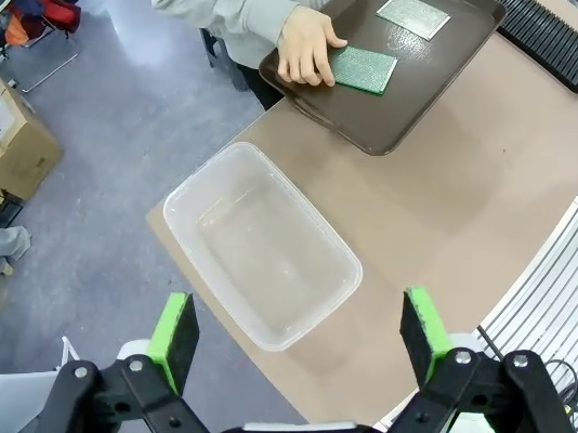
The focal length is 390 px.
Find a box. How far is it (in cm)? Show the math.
Location: (174, 211)
Edges: (209, 288), (310, 202)
Apparent size = √((310 - 209)² + (288 - 202)²) = 133 px
True size ≈ 21.5 cm
Depth = focal length × true size / apparent size = 390 × 21.5 / 133 = 63.0 cm
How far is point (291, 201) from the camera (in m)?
0.73
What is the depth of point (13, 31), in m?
1.66
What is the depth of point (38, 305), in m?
1.59
